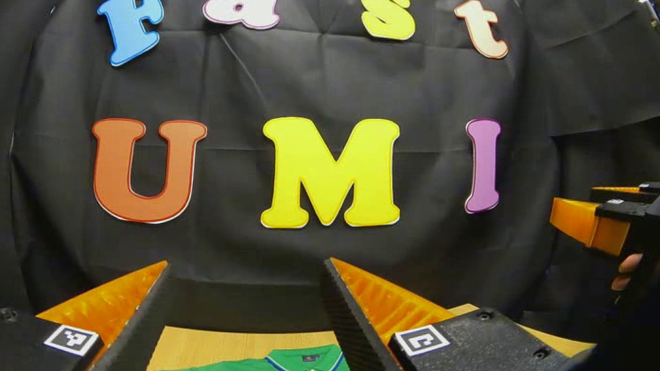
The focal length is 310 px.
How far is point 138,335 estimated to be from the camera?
0.263 ft

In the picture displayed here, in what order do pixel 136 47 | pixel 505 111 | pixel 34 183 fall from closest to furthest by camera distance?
pixel 34 183 → pixel 136 47 → pixel 505 111

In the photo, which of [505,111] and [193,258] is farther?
[505,111]

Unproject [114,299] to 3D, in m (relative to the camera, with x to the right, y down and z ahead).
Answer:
(-0.080, 0.057, 0.091)

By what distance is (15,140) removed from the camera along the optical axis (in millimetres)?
449

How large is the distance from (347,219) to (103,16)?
1.027 m

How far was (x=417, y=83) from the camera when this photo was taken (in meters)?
0.768

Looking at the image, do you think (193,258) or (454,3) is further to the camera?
(454,3)

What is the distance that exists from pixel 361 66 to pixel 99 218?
0.813m

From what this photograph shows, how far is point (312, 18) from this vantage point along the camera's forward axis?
2.543ft

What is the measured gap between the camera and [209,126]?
66.9cm

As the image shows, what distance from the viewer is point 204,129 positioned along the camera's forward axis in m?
0.663

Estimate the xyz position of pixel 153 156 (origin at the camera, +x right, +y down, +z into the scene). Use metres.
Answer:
(-0.414, -0.071, 0.624)

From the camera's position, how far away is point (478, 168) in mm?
752

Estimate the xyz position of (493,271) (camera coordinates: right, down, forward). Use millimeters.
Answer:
(460, 277, 717)

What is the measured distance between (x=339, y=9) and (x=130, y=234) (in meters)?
0.926

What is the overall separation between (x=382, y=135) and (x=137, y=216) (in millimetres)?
632

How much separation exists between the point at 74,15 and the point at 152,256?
911 mm

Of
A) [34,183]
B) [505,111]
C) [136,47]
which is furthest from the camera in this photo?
[505,111]

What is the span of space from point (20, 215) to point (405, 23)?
126.3 cm

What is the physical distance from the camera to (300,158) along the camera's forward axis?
70.0 centimetres

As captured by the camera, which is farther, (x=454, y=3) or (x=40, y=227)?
(x=454, y=3)

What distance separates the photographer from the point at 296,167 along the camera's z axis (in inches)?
27.43
